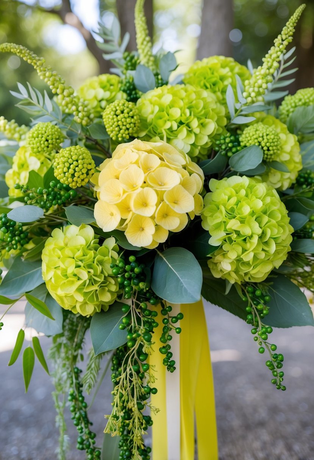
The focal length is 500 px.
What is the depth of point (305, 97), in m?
0.852
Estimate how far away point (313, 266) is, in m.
0.786
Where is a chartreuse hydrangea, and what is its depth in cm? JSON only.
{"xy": [147, 191], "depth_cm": 62.1}
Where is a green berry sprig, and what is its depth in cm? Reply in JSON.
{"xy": [264, 332], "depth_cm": 65.1}
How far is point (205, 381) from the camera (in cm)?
85.6
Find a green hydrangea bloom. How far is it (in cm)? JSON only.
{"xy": [246, 229], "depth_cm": 65.2}
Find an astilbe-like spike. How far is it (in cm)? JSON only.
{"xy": [271, 61], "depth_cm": 70.5}
